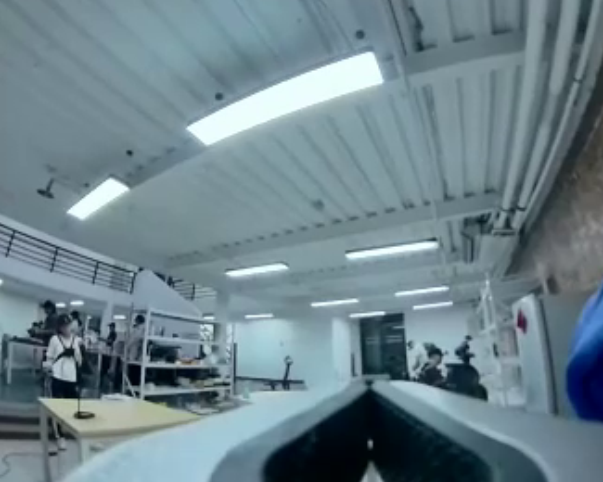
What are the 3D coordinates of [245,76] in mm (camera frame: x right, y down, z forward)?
(-369, -1004, 1594)

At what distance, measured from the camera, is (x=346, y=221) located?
3.38m

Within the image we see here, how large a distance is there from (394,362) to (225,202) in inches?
163.60

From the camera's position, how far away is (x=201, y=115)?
1.50 m

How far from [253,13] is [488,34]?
127.5 centimetres

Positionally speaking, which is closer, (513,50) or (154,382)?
(513,50)

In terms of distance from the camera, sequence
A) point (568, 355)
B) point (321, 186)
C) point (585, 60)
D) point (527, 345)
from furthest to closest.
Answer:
point (321, 186) > point (527, 345) > point (568, 355) > point (585, 60)

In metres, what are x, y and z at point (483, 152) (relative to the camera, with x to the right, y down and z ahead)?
(1.547, -0.787, 2.025)

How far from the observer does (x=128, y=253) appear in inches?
171.65

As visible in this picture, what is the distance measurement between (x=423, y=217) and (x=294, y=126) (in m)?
1.77

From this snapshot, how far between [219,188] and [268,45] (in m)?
1.66

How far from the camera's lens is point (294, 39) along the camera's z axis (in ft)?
4.42

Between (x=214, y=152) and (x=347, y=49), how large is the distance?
117.9cm

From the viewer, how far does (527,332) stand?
4.105ft

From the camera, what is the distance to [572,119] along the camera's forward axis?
3.813ft

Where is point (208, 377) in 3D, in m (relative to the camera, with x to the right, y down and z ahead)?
(-1.817, 2.548, 4.967)

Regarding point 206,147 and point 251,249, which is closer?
point 206,147

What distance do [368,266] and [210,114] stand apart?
331.5 cm

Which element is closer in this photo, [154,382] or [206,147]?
[206,147]

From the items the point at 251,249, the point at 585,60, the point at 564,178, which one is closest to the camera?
the point at 585,60

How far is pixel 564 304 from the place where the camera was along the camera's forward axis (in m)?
1.07

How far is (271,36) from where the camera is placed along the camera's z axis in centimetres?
133.6

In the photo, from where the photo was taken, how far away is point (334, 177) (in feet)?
8.44
